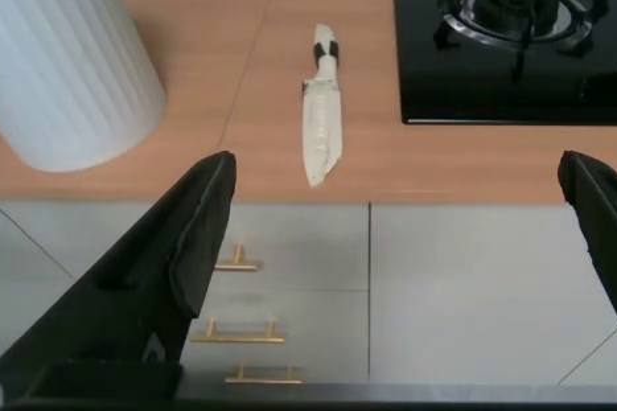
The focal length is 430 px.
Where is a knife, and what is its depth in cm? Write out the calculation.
Position in the image: (323, 107)
Edge pixels: (303, 105), (340, 104)
Apparent size = sqrt((340 - 303)^2 + (105 - 104)^2) = 37 px
Physical size ≈ 4.2 cm
Distance from the camera = focal length * physical size / apparent size = 430 * 4.2 / 37 = 48.8 cm
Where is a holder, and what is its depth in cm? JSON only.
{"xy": [46, 54], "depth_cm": 35.8}
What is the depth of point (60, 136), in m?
0.41
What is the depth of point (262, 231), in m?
0.50
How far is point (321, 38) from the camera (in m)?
0.56
